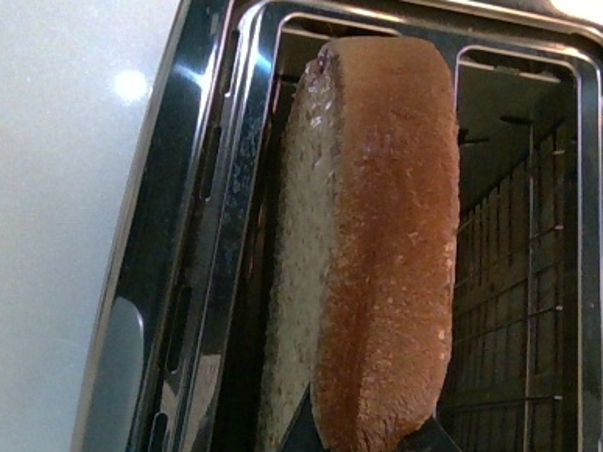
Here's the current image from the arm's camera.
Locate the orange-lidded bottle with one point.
not in this picture
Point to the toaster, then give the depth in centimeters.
(198, 74), 17.9 cm
